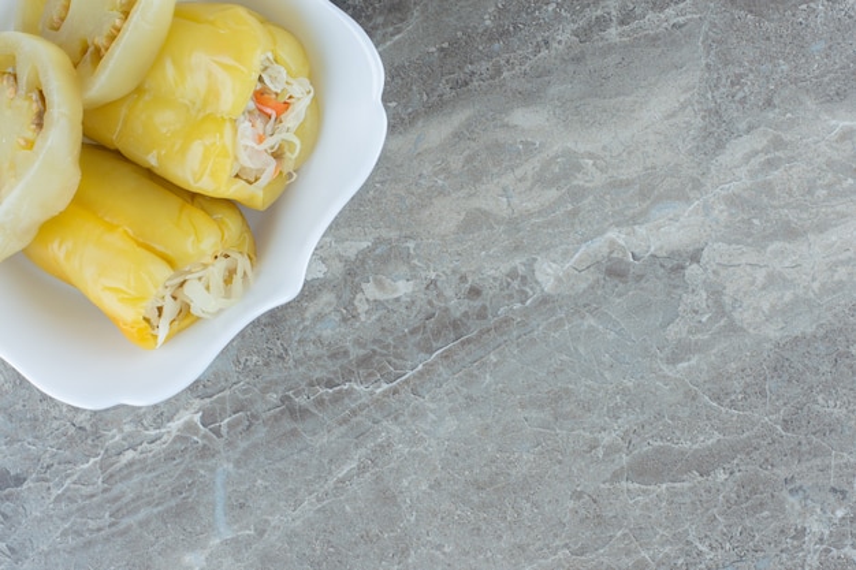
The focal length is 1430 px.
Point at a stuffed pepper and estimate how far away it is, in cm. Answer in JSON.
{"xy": [145, 249], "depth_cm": 52.5}
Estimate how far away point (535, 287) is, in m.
0.63
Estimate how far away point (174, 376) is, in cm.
53.2
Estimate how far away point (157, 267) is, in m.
0.52
